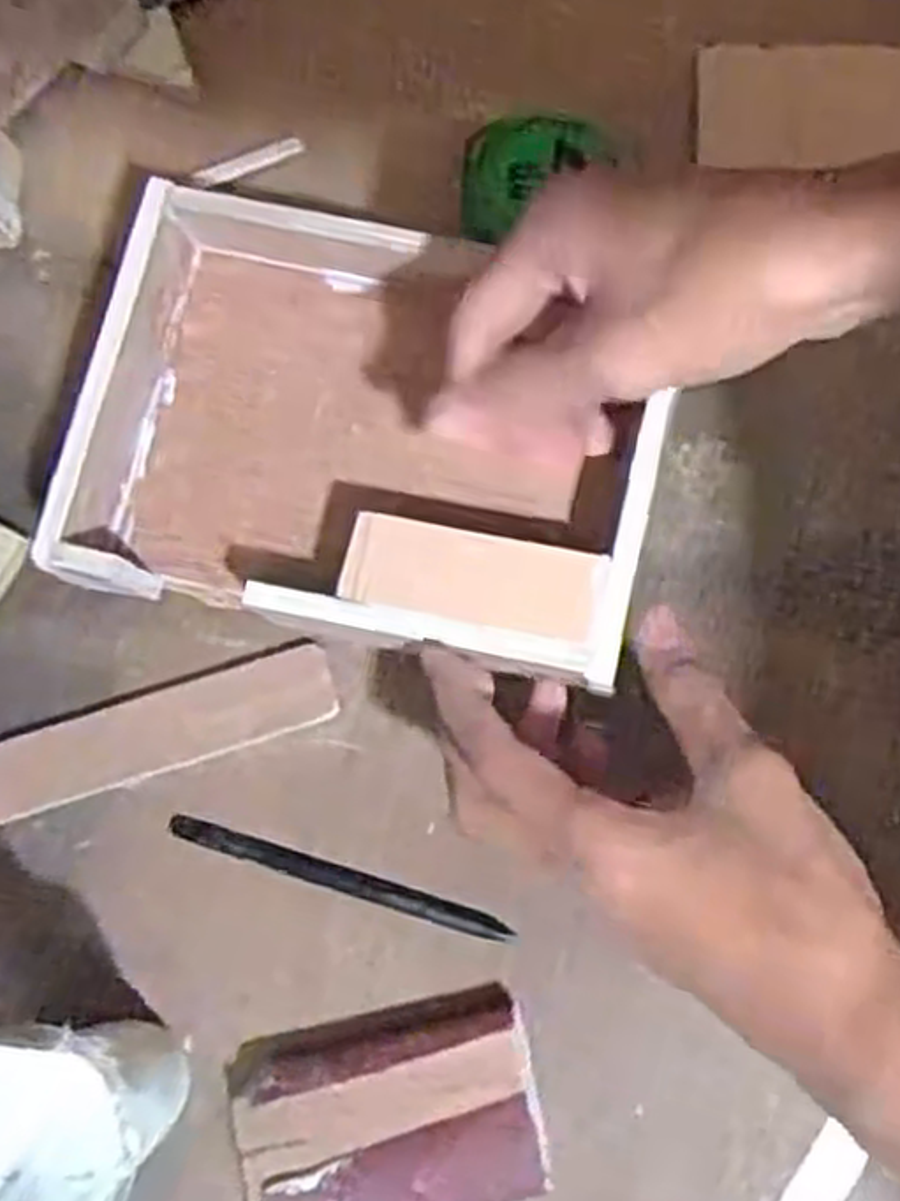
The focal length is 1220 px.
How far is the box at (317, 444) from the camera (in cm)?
43.9
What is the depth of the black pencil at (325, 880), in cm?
47.7
